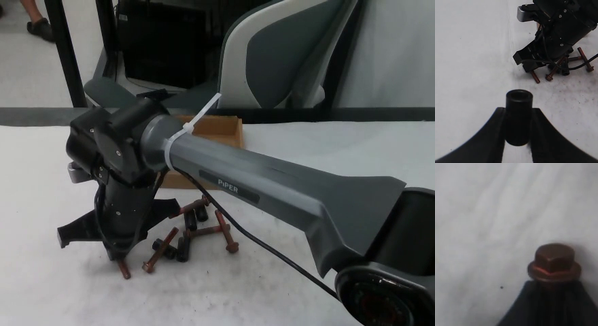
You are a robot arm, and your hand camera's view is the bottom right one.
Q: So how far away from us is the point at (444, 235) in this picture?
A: Its depth is about 13.2 cm.
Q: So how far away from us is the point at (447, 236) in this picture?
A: Its depth is about 13.2 cm.
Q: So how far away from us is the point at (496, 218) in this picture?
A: Its depth is about 12.3 cm.
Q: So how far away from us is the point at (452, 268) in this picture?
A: Its depth is about 13.5 cm.
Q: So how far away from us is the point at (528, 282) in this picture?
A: Its depth is about 11.5 cm.
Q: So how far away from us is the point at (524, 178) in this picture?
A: Its depth is about 11.5 cm.
